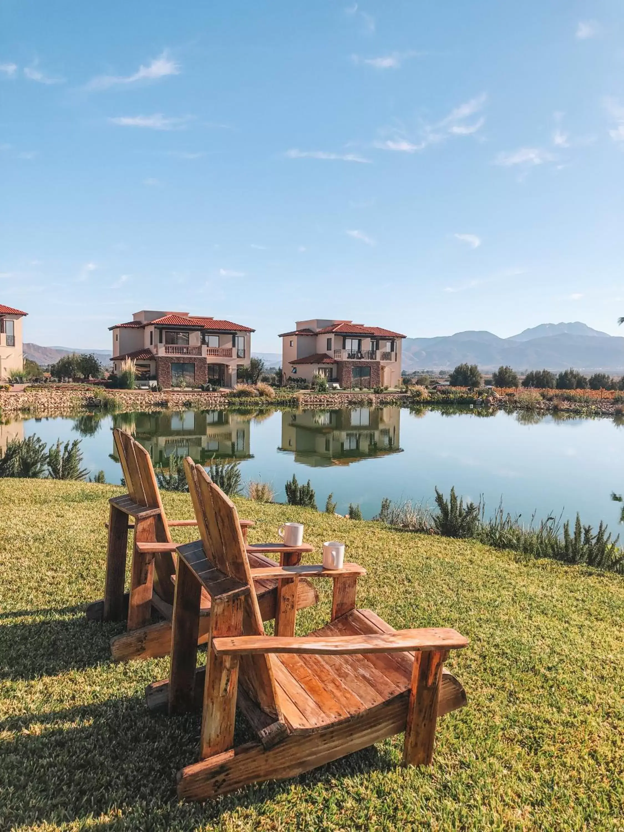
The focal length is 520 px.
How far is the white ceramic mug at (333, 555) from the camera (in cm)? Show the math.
Edges: (333, 541), (333, 570)
Actual size ~ 16.4 cm
Apparent size = 570 - 541 = 29 px
Distance from the camera = focal length * actual size / apparent size = 520 * 16.4 / 29 = 294.1 cm
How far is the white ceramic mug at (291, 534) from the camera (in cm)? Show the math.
Edges: (278, 534), (303, 534)
Actual size ~ 16.3 cm
Apparent size = 303 - 278 = 25 px
Distance from the camera = focal length * actual size / apparent size = 520 * 16.3 / 25 = 339.0 cm
